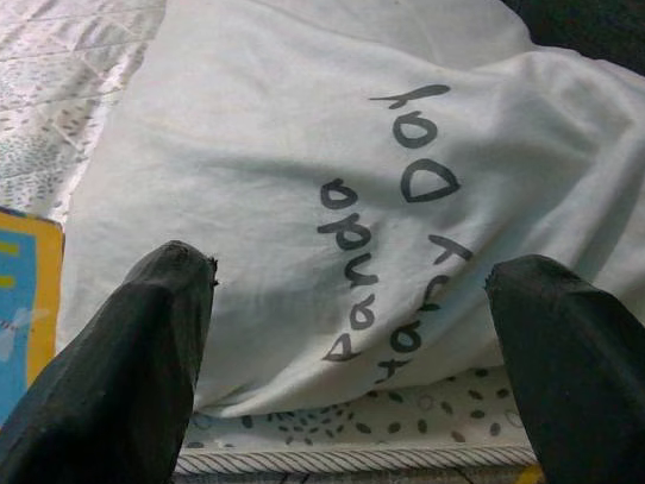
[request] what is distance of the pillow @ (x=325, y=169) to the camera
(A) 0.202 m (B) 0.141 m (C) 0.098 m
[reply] A
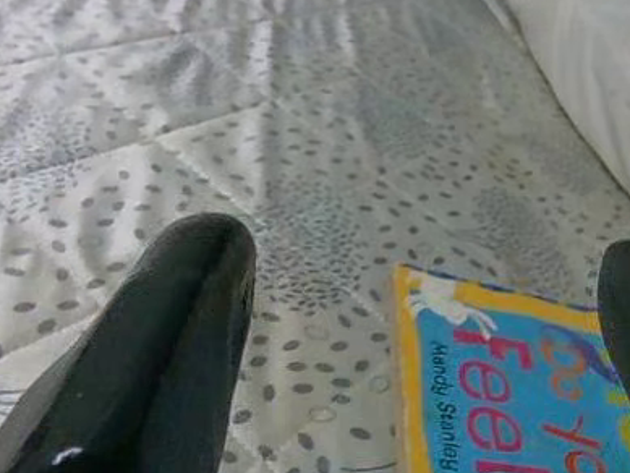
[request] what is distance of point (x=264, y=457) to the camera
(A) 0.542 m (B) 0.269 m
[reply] B
